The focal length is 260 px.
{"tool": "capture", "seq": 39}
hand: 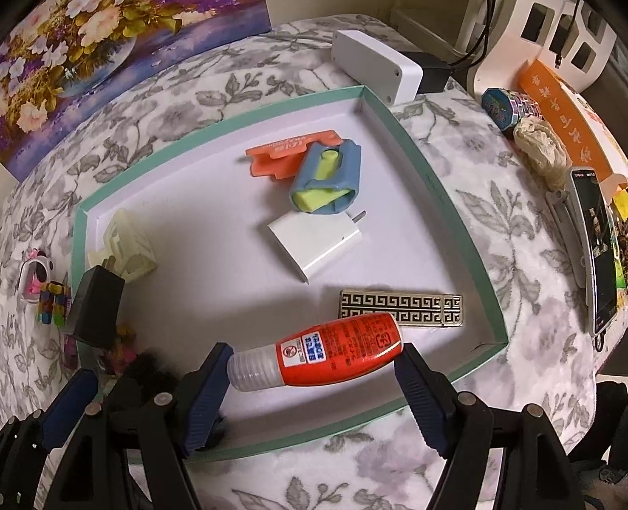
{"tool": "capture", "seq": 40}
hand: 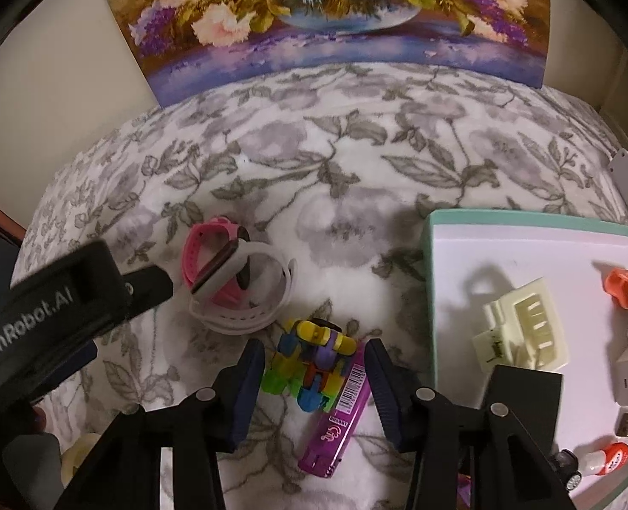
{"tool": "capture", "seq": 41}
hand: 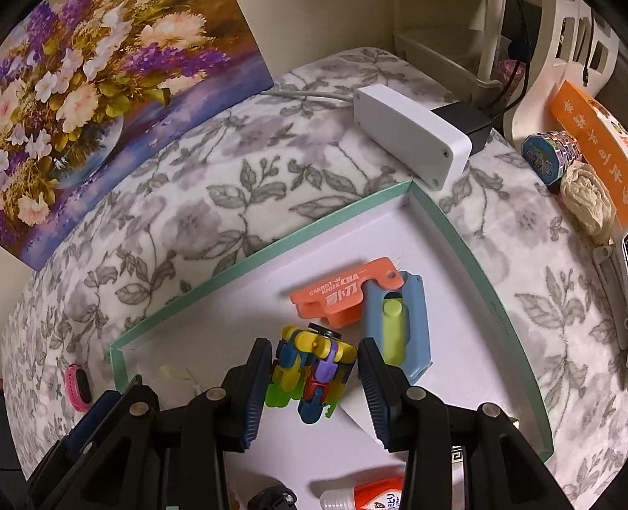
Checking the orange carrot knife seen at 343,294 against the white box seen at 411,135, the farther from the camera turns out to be the white box.
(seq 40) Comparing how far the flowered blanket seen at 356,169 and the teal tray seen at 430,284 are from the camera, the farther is the flowered blanket.
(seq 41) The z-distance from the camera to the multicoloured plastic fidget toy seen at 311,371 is 10.6 cm.
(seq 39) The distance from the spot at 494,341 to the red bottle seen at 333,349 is 11.9 cm.
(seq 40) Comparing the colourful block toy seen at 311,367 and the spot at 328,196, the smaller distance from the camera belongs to the colourful block toy seen at 311,367.
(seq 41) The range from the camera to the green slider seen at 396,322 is 13.5 cm.
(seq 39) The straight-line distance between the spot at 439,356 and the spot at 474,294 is 4.8 cm.
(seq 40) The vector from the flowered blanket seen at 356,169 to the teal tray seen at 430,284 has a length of 10.9 cm.
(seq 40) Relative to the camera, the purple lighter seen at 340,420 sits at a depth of 11.4 cm.
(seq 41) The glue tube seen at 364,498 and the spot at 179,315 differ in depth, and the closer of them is the glue tube seen at 364,498.
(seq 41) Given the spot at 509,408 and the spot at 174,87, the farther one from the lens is the spot at 174,87.
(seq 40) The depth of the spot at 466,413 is 6.3 cm.
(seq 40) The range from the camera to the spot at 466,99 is 20.7 cm.
